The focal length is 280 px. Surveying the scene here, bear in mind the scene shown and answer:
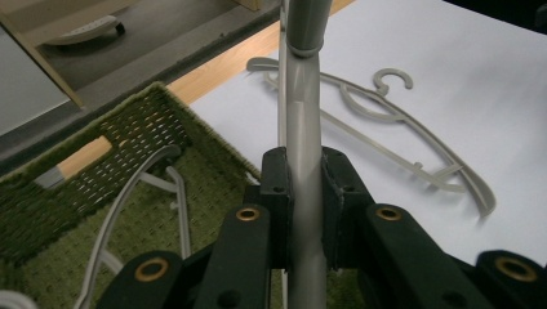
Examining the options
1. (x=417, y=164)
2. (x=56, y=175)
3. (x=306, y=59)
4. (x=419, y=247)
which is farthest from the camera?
(x=417, y=164)

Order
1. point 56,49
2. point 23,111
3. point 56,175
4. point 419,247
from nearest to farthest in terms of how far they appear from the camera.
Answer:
1. point 419,247
2. point 56,175
3. point 23,111
4. point 56,49

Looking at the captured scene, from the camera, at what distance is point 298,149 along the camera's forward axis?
0.099 meters

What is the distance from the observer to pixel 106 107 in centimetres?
133.5

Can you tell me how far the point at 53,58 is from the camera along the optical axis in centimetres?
156.6

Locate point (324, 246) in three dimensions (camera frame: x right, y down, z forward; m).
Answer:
(0.016, 0.029, 0.089)

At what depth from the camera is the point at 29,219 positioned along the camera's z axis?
311 mm

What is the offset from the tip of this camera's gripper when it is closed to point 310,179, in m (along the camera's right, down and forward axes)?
(0.003, 0.001, -0.018)

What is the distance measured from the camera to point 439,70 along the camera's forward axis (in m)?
0.487

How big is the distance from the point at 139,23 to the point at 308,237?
2.026m

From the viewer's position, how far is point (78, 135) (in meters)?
0.295

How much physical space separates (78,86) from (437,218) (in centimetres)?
167.7

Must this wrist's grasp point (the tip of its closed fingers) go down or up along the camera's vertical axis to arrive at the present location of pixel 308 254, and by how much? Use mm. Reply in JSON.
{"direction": "down", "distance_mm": 24}

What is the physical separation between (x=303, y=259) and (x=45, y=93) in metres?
1.518

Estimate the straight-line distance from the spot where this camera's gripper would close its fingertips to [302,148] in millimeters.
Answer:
17

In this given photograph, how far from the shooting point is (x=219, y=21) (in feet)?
5.579

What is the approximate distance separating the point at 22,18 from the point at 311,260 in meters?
1.429

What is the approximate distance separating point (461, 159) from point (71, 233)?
1.705 ft

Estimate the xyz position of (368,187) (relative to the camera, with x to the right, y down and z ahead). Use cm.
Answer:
(12.4, 4.3, 36.8)

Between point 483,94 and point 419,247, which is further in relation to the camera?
point 483,94

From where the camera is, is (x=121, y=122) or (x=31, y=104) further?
(x=31, y=104)

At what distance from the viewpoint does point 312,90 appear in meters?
0.109

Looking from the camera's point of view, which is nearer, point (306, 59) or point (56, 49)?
point (306, 59)

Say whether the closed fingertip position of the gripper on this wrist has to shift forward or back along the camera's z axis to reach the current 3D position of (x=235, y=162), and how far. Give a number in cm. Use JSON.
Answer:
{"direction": "forward", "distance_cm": 17.2}

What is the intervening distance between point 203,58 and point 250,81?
1144 mm

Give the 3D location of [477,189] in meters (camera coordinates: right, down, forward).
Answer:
(0.252, 0.044, 0.344)

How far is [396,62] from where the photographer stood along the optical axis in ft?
1.655
